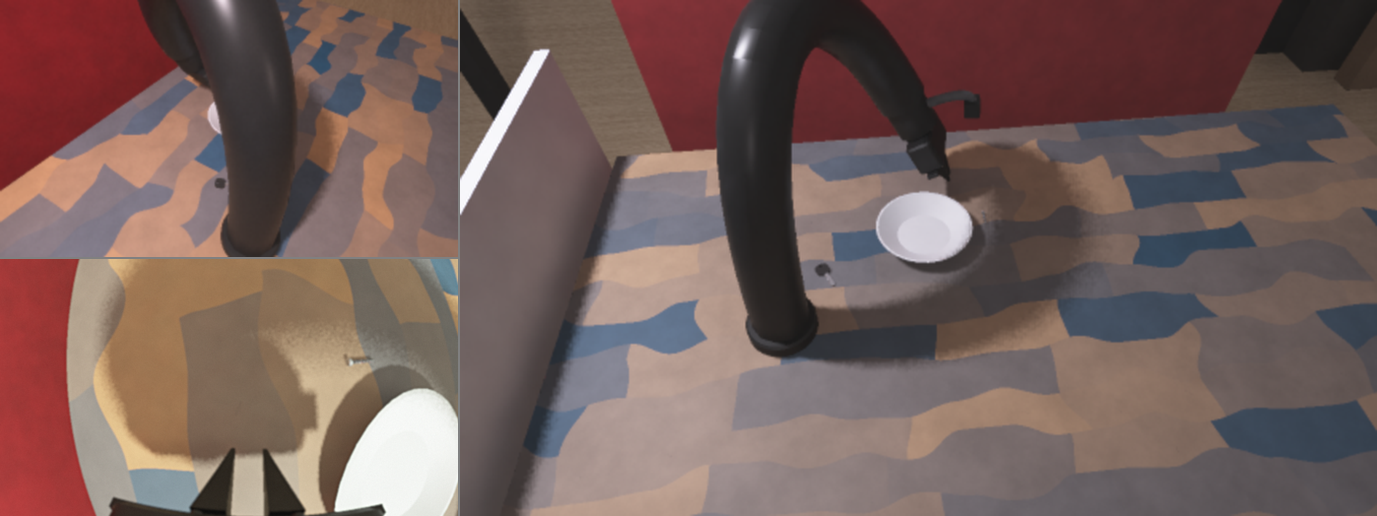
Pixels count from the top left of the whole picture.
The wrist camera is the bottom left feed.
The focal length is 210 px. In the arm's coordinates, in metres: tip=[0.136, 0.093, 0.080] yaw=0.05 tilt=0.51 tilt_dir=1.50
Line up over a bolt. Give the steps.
Bolt: at (358, 361)
Going straight down, the gripper lands at: (247, 446)
Gap right in the image ≈ 0.074 m
Gap up in the image ≈ 0.055 m
Image right, in the arm's axes = (cos(yaw), sin(yaw)) = (cos(0.05), sin(0.05)) = (0.999, 0.050)
Image up, in the arm's axes = (-sin(yaw), cos(yaw)) = (-0.050, 0.999)
Move = gap right * image right + gap up * image up = 0.074 * (0.999, 0.050) + 0.055 * (-0.050, 0.999) = (0.071, 0.059) m
Goal = tip + move = (0.136, 0.093) + (0.071, 0.059) = (0.207, 0.152) m
Length of the move = sqrt(0.071^2 + 0.059^2) = 0.092 m
Lined up to begin with (within 0.02 m)? 0.092 >= 0.02, so no
